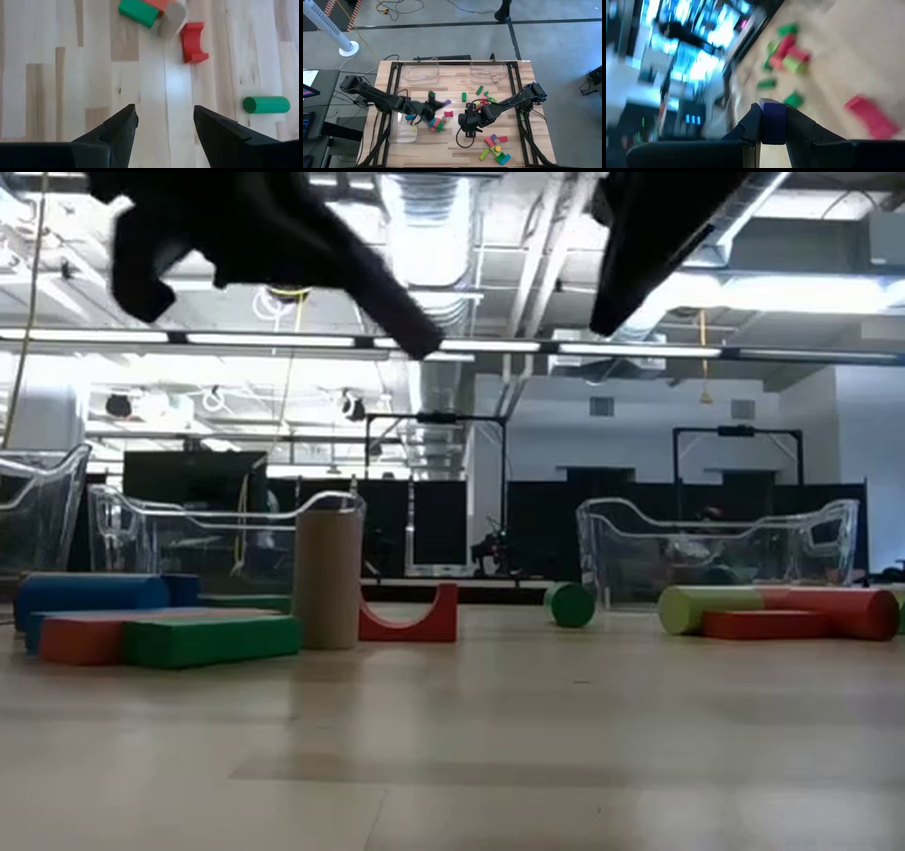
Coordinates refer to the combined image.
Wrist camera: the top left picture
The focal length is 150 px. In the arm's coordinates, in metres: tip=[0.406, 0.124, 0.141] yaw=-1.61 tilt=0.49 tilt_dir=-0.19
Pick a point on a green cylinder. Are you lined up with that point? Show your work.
Green cylinder: at (266, 104)
Spot straight below the gripper: (151, 106)
Gap right in the picture: about 0.185 m
Gap up in the picture: about 0.003 m
Picture right, in the arm's axes = (cos(yaw), sin(yaw)) = (cos(-1.61), sin(-1.61)) = (-0.039, -0.999)
Picture up, in the arm's axes = (-sin(yaw), cos(yaw)) = (0.999, -0.039)
Move = gap right * picture right + gap up * picture up = 0.185 * (-0.039, -0.999) + 0.003 * (0.999, -0.039) = (-0.004, -0.185) m
Target = tip + move = (0.406, 0.124) + (-0.004, -0.185) = (0.402, -0.061) m
Length of the move = sqrt((-0.004)^2 + (-0.185)^2) = 0.185 m
Lined up (within 0.02 m)? 0.185 >= 0.02, so no
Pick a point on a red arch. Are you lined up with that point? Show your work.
Red arch: at (193, 42)
Spot straight below the gripper: (151, 106)
Gap right in the picture: about 0.071 m
Gap up in the picture: about 0.109 m
Picture right, in the arm's axes = (cos(yaw), sin(yaw)) = (cos(-1.61), sin(-1.61)) = (-0.039, -0.999)
Picture up, in the arm's axes = (-sin(yaw), cos(yaw)) = (0.999, -0.039)
Move = gap right * picture right + gap up * picture up = 0.071 * (-0.039, -0.999) + 0.109 * (0.999, -0.039) = (0.106, -0.075) m
Target = tip + move = (0.406, 0.124) + (0.106, -0.075) = (0.512, 0.049) m
Length of the move = sqrt(0.106^2 + (-0.075)^2) = 0.130 m
Lined up (within 0.02 m)? 0.130 >= 0.02, so no
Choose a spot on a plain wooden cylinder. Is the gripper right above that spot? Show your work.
Plain wooden cylinder: at (172, 18)
Spot straight below the gripper: (151, 106)
Gap right in the picture: about 0.023 m
Gap up in the picture: about 0.119 m
Picture right, in the arm's axes = (cos(yaw), sin(yaw)) = (cos(-1.61), sin(-1.61)) = (-0.039, -0.999)
Picture up, in the arm's axes = (-sin(yaw), cos(yaw)) = (0.999, -0.039)
Move = gap right * picture right + gap up * picture up = 0.023 * (-0.039, -0.999) + 0.119 * (0.999, -0.039) = (0.118, -0.028) m
Target = tip + move = (0.406, 0.124) + (0.118, -0.028) = (0.524, 0.096) m
Length of the move = sqrt(0.118^2 + (-0.028)^2) = 0.121 m
Lined up (within 0.02 m)? 0.121 >= 0.02, so no
